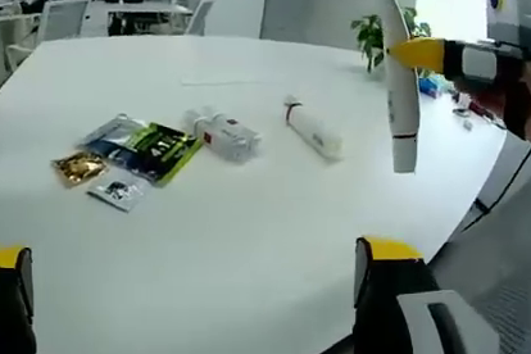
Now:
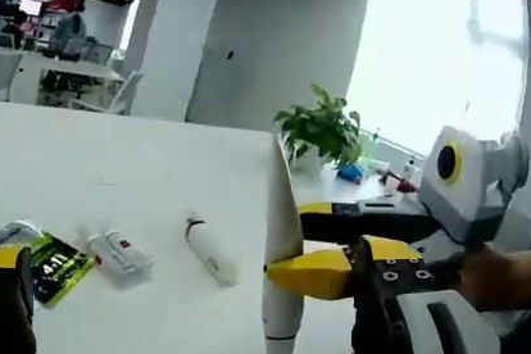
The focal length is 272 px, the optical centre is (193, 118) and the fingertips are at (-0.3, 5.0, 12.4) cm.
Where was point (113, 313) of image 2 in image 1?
[228, 186]
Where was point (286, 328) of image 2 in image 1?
[409, 125]
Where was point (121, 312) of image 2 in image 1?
[236, 184]
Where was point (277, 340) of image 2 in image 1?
[403, 139]
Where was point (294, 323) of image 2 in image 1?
[415, 120]
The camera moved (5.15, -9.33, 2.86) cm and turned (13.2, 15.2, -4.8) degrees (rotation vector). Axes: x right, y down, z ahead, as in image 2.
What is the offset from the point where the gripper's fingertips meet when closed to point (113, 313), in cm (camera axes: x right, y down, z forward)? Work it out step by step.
Same point in image 1: (228, 186)
Lens distortion: too large to triangulate
Depth: about 27.2 cm
Right of the camera: about -10.3 cm
Down from the camera: about 25.0 cm
Offset = (right, down, depth) - fingertips = (-10.3, 25.0, 27.2) - (-0.3, 5.0, 12.4) = (-10.0, 20.0, 14.8) cm
Is that point where the fingertips would close? no
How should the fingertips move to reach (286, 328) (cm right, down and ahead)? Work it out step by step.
Same point in image 1: (409, 125)
Lens distortion: too large to triangulate
Depth: about 13.8 cm
Right of the camera: about 6.4 cm
Down from the camera: about 14.5 cm
Offset = (right, down, depth) - fingertips = (6.4, 14.5, 13.8) - (-0.3, 5.0, 12.4) = (6.7, 9.5, 1.4) cm
Is that point where the fingertips would close? no
